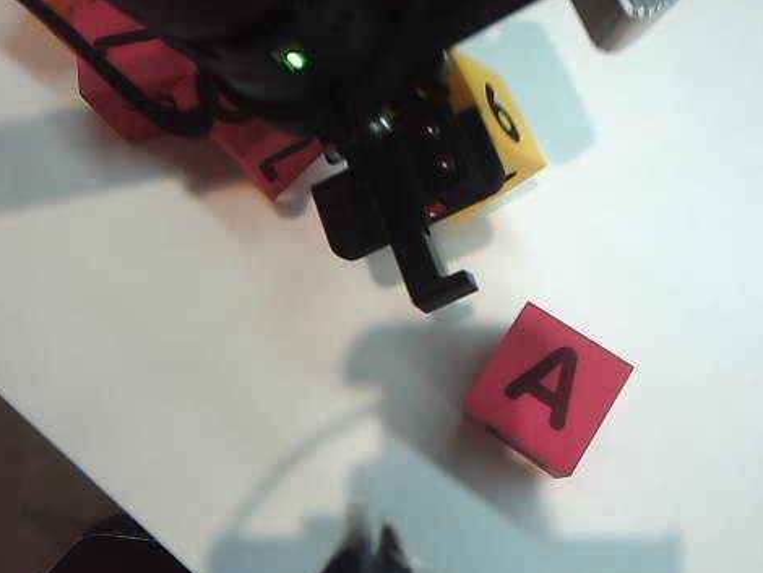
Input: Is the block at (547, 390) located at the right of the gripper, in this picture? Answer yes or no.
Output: yes
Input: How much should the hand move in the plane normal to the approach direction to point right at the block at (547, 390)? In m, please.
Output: 0.048 to the right / 0.119 down
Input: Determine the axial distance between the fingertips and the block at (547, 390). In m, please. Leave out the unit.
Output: 0.162
